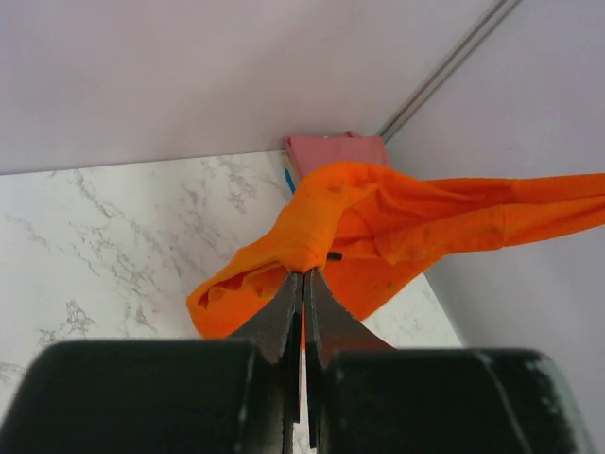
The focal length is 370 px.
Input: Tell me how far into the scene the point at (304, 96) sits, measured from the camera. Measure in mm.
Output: ~689 mm.
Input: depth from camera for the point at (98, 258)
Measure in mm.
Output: ~560 mm.
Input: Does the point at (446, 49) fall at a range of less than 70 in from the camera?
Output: Yes.
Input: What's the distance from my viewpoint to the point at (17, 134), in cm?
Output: ~50 cm.
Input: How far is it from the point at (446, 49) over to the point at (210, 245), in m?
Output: ~0.60 m.
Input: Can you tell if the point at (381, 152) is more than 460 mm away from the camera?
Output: Yes.
